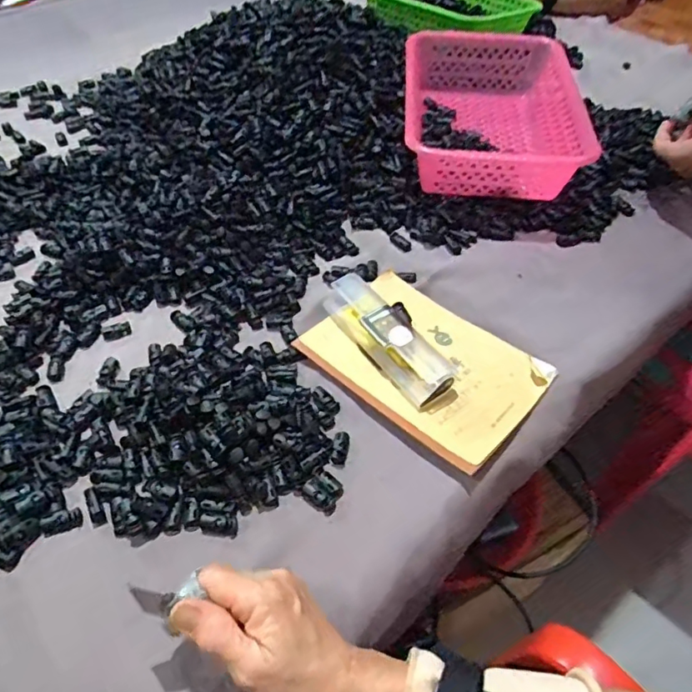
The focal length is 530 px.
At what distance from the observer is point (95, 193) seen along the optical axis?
2.224ft

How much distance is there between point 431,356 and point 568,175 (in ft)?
0.996

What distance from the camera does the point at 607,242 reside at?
0.631 meters

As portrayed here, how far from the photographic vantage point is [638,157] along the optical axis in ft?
2.292

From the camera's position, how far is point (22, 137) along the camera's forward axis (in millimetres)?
787

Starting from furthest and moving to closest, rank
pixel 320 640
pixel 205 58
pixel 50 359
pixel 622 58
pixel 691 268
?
pixel 622 58, pixel 205 58, pixel 691 268, pixel 50 359, pixel 320 640

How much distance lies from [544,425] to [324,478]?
0.200 m

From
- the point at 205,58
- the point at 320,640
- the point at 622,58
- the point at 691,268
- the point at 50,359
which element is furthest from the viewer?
the point at 622,58

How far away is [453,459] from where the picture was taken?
441 mm

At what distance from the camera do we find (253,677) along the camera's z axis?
0.983ft

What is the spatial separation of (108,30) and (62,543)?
1.033 metres

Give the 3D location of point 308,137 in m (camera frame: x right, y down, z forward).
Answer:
(-0.046, -0.259, 0.666)

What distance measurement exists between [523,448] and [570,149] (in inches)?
14.99

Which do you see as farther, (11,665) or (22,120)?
(22,120)

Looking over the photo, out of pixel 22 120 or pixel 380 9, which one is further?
pixel 380 9

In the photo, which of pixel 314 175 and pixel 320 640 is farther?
pixel 314 175

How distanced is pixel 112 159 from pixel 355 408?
1.605ft

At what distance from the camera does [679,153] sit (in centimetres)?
64.7

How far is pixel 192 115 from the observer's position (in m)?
0.738

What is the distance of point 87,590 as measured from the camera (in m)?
0.378

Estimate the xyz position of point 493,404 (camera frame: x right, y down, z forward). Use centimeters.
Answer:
(13.3, 5.3, 48.2)

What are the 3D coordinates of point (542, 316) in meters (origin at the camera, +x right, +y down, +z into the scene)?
(0.210, -0.032, 0.572)

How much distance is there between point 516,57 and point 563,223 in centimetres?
28.9
